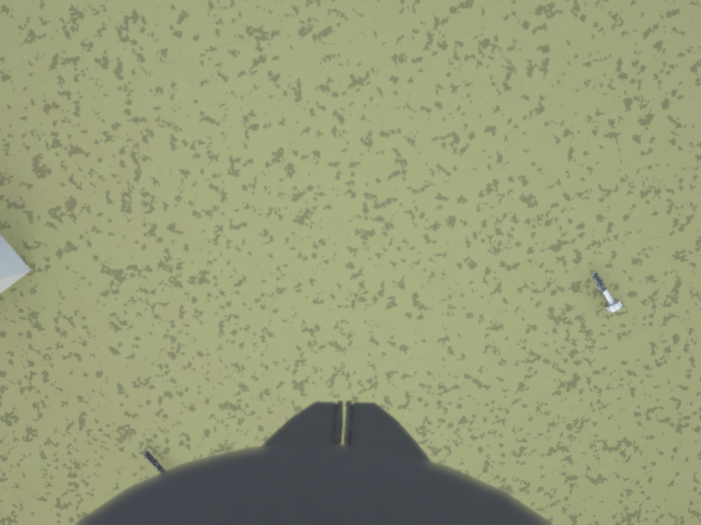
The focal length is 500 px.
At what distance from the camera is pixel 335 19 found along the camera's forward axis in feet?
0.719

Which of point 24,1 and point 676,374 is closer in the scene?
point 24,1

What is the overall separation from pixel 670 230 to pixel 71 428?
0.306 meters

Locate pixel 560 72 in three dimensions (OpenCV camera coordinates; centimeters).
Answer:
(9.3, -8.5, 22.4)

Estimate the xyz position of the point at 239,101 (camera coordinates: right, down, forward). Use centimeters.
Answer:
(-5.0, -7.2, 22.5)

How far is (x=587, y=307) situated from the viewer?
0.242 metres

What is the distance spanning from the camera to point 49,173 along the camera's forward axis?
0.230 m

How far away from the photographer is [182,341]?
24.4 cm

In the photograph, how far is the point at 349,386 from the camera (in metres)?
0.248

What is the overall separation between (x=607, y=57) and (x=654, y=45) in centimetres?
2.1

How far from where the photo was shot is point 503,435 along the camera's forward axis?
0.831 ft

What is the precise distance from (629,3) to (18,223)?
0.292 meters

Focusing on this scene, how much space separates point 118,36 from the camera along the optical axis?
220 mm

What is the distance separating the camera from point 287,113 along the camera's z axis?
22.6cm

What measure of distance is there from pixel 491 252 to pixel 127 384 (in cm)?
18.8

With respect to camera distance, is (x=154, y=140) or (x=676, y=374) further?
(x=676, y=374)

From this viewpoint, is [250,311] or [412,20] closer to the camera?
[412,20]
